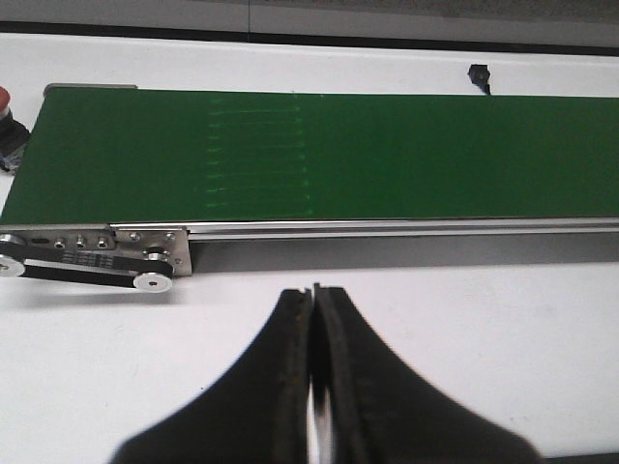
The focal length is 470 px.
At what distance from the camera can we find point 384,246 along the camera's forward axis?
0.43 meters

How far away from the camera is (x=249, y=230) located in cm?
35.2

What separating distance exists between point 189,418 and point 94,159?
1.148 feet

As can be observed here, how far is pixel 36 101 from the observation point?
1.645ft

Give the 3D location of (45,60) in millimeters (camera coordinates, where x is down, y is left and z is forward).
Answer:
(-170, 299, 541)

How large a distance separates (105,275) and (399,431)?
0.33 meters

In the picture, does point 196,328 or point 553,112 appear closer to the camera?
point 196,328

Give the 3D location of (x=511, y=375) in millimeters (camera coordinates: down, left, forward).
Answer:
(127, -155, 369)

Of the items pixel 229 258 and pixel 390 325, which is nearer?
pixel 390 325

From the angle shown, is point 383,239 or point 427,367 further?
point 383,239

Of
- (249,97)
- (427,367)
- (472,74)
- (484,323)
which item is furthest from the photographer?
(472,74)

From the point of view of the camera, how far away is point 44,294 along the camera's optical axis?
1.227ft

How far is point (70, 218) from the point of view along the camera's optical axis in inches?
13.23

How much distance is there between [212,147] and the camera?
0.39m

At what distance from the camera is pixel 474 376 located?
1.200 feet

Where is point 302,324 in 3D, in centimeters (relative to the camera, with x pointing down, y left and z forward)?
(2.4, 0.2, 10.0)

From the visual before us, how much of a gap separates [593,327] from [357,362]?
399 millimetres

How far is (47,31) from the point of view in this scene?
57.3 cm

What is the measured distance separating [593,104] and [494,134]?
0.405 ft

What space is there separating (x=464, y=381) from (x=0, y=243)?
34.3 cm

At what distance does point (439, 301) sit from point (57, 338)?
0.988ft

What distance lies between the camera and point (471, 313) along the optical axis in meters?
0.40

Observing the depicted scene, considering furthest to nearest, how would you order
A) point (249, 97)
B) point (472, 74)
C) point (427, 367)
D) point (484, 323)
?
point (472, 74) → point (249, 97) → point (484, 323) → point (427, 367)
